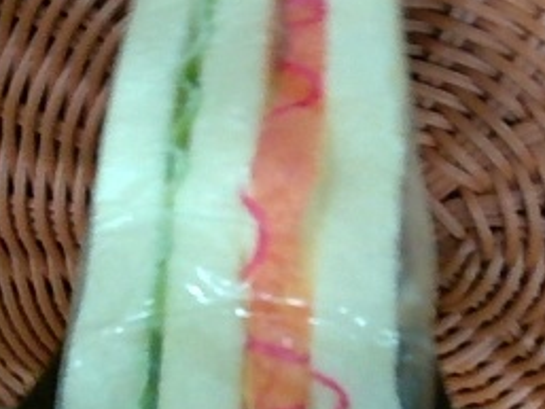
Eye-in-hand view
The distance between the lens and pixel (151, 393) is 11.5 centimetres.
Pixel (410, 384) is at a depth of 11.5 centimetres.
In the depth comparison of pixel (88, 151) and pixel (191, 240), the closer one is pixel (191, 240).
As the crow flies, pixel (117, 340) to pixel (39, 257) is 9.4 centimetres.
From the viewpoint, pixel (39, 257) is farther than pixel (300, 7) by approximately 7.6 centimetres.
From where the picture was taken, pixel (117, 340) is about 11.9 centimetres away.
